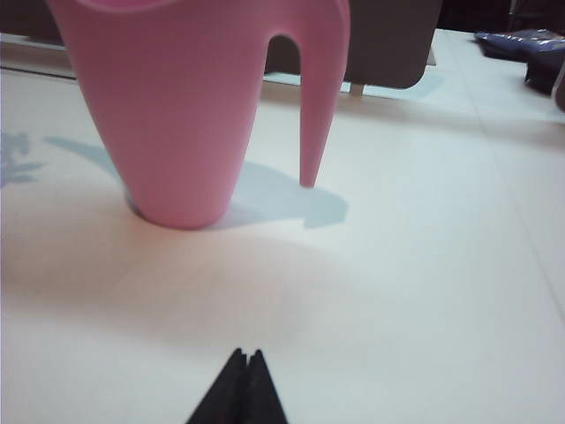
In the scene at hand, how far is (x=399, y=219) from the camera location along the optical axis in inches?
15.76

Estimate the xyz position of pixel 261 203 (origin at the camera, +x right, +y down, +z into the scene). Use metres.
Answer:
(-0.026, -0.007, 0.406)

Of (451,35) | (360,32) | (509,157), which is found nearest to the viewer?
(509,157)

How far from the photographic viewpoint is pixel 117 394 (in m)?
0.235

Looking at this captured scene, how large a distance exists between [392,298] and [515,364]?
0.295 feet

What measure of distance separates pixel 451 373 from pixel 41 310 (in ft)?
0.918

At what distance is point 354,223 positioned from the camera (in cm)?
38.9

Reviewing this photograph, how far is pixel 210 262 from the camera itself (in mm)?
331

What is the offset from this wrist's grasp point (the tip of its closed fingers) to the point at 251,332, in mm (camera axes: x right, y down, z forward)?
(-16, 47, 182)

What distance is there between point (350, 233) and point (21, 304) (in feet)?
0.875

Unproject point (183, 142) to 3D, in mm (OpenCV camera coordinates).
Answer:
(-77, -50, 296)

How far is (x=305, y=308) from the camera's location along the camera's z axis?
298 mm

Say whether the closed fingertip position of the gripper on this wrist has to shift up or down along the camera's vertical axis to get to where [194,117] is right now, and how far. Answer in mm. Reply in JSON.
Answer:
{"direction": "up", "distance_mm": 103}

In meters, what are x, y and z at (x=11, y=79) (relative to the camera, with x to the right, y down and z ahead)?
(-0.439, -0.207, 0.637)

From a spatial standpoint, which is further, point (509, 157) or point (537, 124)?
point (537, 124)

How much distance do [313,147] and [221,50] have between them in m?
0.099

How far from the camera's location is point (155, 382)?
242mm

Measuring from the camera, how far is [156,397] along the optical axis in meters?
0.235

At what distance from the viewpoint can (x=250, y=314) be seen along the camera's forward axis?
0.953 ft

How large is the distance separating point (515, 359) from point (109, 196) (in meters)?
0.371

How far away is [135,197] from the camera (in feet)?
1.171

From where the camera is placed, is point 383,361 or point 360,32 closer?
point 383,361

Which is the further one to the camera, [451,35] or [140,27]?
[451,35]

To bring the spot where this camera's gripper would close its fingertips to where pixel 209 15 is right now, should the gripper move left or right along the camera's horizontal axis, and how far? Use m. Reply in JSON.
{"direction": "left", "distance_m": 0.037}

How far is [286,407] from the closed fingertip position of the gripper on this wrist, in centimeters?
16.0

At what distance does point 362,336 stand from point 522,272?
168 mm

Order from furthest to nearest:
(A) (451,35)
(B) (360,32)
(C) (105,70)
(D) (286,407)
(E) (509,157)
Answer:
1. (A) (451,35)
2. (B) (360,32)
3. (E) (509,157)
4. (C) (105,70)
5. (D) (286,407)
